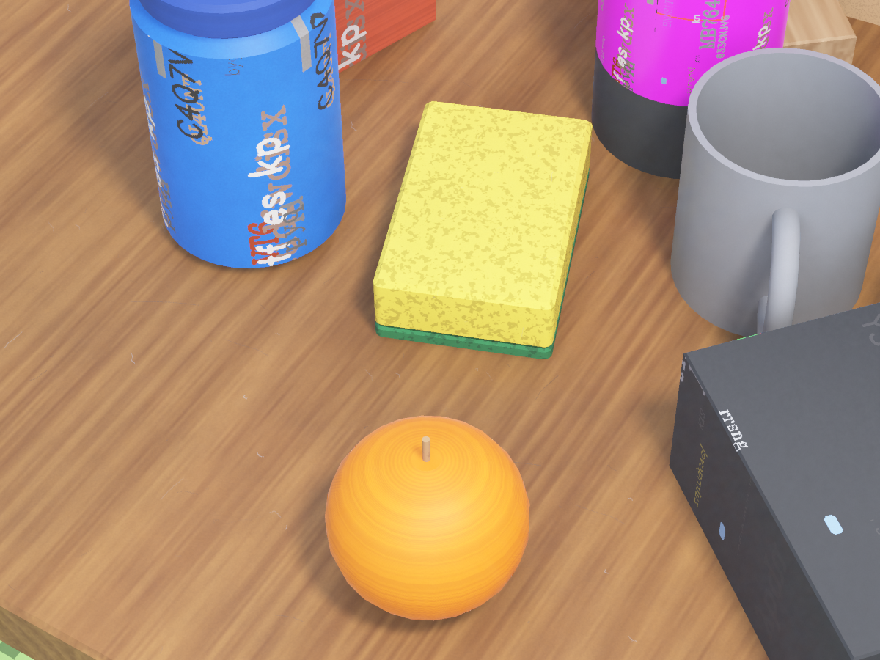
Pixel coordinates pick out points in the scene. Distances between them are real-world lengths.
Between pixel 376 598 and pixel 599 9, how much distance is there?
0.276 meters

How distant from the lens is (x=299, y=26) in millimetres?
711

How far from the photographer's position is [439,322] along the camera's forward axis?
0.752 metres

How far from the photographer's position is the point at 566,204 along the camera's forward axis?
77.0cm

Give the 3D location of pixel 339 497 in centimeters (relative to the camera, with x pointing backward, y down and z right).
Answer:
(-65.3, 5.5, -3.3)

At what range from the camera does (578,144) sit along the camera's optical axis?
31.19 inches

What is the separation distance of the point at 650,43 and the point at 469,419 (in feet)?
0.543

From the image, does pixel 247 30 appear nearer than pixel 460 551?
No

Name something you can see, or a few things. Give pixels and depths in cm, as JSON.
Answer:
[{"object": "sponge", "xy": [484, 230], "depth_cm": 76.1}]

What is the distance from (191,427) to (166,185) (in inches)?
3.90

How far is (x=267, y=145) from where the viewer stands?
0.737m

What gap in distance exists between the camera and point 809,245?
2.379ft

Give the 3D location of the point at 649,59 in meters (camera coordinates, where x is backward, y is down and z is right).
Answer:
(-0.782, -0.106, 0.082)

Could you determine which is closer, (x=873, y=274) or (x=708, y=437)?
(x=708, y=437)

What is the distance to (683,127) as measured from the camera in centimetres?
80.2

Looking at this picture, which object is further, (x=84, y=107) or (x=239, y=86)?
(x=84, y=107)

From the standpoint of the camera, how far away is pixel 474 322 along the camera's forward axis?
748mm

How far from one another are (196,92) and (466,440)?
0.549 ft
